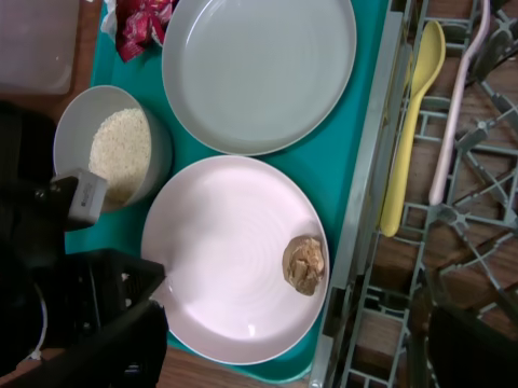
How far to the left or right of where the gripper is pointing is the red wrapper in cm? Digits only. Use signs: + is left. 14.5
What advance is still needed to bring the fingertips level with the red wrapper in cm? Digits only. 28.9
For the gripper to line up with the red wrapper, what vertical move in the gripper frame is needed in cm? Digits only. Count down as positive. -8.7
how far forward must the claw go to be level with the white plate near (260,53)
Answer in cm. Digits only. 27.5
need to line up on the white plate near (260,53), how much each way
Answer in cm. Digits only. Positive means left and down. 3.6, -5.4
